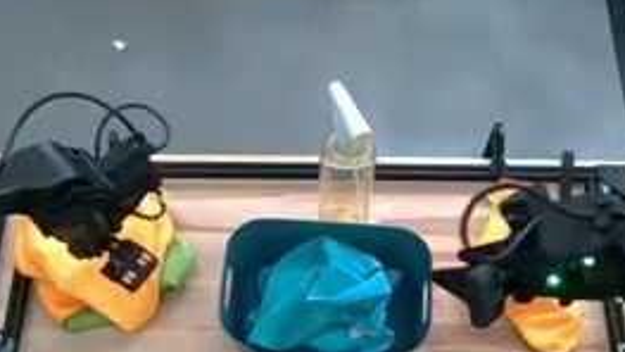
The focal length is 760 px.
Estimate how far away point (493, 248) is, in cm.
82.1
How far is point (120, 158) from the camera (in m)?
0.862
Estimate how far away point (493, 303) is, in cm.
70.8
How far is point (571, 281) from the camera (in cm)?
70.9
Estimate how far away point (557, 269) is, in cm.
71.6
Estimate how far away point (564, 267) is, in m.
0.711
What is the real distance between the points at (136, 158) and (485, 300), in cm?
43.1
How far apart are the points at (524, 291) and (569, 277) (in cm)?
5.3
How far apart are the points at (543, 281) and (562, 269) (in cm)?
2.3
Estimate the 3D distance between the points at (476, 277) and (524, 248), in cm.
6.5
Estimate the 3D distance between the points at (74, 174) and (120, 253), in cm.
18.9
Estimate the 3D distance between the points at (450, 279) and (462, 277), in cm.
7.3
